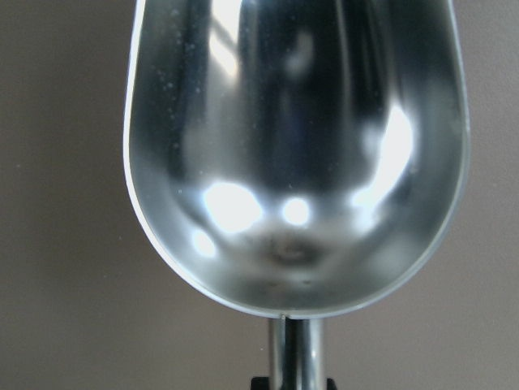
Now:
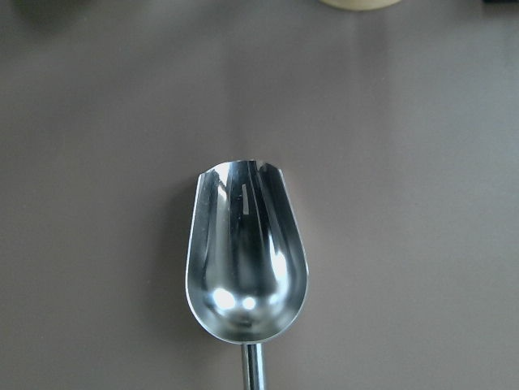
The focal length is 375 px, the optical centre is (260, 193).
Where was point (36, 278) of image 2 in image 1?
out of view
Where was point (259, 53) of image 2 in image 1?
out of view
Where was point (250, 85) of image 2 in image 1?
out of view
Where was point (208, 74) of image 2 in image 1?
out of view
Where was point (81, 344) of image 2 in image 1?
out of view
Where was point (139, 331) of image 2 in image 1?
[21, 259]
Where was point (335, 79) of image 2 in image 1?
out of view
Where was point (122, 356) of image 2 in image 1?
[4, 296]
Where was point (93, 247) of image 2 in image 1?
out of view
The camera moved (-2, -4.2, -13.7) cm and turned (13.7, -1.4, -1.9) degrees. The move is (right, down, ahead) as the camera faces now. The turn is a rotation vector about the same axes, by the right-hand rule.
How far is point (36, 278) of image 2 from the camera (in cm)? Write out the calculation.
In image 1: out of view, so can't triangulate
Depth by eye ≈ 33.4 cm
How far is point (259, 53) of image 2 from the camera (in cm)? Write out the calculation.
In image 1: out of view, so can't triangulate
Depth by eye ≈ 31.7 cm
